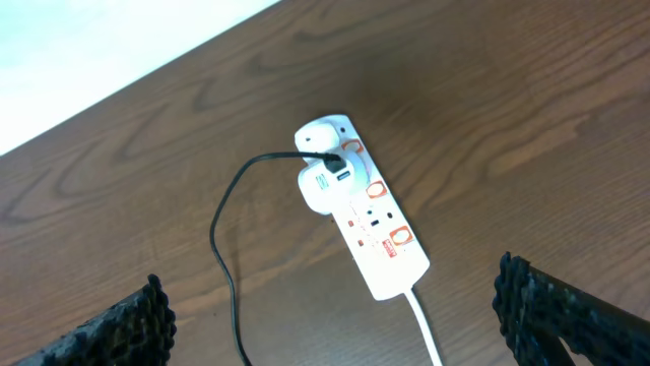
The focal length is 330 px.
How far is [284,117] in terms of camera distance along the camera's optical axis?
0.417 m

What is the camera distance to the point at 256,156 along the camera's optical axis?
41.2 cm

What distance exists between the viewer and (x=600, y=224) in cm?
31.8

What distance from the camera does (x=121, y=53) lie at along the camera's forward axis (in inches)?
17.33

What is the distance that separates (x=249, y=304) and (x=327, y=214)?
0.439 ft

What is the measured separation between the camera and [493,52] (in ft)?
1.261

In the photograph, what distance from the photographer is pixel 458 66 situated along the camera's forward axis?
0.388 m

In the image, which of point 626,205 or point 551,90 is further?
point 551,90

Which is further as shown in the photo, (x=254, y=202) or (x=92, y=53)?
(x=92, y=53)

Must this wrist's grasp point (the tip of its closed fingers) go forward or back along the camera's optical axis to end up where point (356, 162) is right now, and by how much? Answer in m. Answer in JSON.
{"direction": "forward", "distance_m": 0.231}

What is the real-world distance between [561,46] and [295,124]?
1.048 ft

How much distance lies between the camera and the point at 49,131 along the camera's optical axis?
1.625 feet

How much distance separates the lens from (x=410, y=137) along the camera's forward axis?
37.9 centimetres

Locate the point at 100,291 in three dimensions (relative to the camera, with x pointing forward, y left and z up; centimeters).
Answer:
(41.2, 28.0, -13.8)

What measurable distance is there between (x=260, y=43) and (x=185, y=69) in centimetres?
11.6

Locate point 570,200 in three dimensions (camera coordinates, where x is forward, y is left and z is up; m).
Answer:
(0.328, -0.250, -0.019)

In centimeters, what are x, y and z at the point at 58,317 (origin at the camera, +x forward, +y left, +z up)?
(41.5, 33.5, -17.3)

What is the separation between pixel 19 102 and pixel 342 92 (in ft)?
1.435

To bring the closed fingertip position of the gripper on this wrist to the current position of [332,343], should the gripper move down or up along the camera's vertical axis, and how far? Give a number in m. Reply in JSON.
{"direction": "down", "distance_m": 0.133}

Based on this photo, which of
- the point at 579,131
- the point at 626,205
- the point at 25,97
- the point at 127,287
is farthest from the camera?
the point at 25,97

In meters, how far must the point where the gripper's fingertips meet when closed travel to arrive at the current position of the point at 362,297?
0.269

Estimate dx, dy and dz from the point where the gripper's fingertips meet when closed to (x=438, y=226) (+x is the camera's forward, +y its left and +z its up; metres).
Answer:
(0.254, -0.123, -0.013)

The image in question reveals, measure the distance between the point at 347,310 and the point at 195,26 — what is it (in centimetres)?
41.5

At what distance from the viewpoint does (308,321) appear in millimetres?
351

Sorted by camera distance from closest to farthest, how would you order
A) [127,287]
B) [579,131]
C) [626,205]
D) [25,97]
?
[626,205], [579,131], [127,287], [25,97]

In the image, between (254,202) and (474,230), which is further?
(254,202)

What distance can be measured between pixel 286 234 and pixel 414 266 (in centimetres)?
14.6
